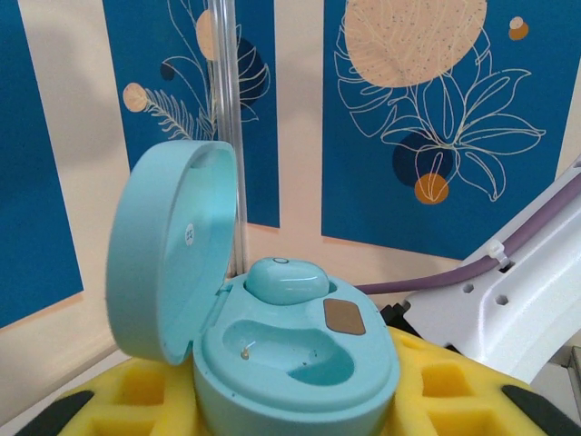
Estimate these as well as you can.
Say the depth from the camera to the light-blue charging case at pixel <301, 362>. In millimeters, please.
73
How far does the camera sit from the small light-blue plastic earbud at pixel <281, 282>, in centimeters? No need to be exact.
9
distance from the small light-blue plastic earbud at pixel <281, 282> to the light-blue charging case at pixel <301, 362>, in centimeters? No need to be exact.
2
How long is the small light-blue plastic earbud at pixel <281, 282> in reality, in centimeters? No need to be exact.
2
